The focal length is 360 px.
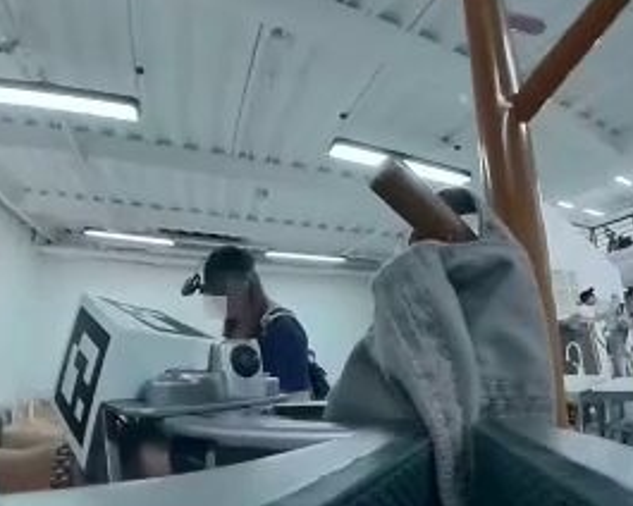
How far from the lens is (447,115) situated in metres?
2.584

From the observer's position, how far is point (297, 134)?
123.23 inches

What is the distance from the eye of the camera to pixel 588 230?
4708mm

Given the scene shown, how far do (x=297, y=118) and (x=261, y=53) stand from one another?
0.725m

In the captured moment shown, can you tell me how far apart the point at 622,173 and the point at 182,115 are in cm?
395.9

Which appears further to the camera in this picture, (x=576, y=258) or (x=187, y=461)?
(x=576, y=258)

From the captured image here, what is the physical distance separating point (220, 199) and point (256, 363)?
447.1 cm

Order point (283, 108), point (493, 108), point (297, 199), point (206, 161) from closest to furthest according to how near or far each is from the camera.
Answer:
1. point (493, 108)
2. point (283, 108)
3. point (206, 161)
4. point (297, 199)

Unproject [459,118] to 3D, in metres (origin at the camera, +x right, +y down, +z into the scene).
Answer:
(1.072, -1.093, 2.592)

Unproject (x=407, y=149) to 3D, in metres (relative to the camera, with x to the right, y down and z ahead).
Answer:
(0.784, -0.959, 3.171)

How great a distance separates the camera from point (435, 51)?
1.892m

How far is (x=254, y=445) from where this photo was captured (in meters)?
0.137

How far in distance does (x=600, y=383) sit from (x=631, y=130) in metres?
2.431

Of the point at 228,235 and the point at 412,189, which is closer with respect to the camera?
the point at 412,189

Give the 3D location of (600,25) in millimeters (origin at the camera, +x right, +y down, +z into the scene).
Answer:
(141, -129, 131)

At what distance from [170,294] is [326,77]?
387.8cm

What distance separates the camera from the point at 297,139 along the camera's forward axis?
319.6cm

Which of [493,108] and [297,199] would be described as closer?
[493,108]

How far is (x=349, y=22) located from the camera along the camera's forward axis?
1.765 meters

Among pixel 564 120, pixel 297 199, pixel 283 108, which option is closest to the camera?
pixel 564 120

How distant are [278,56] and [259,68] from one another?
18.5cm

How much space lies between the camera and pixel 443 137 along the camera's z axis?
113.98 inches

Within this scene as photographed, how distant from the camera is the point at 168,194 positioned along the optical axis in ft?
14.508
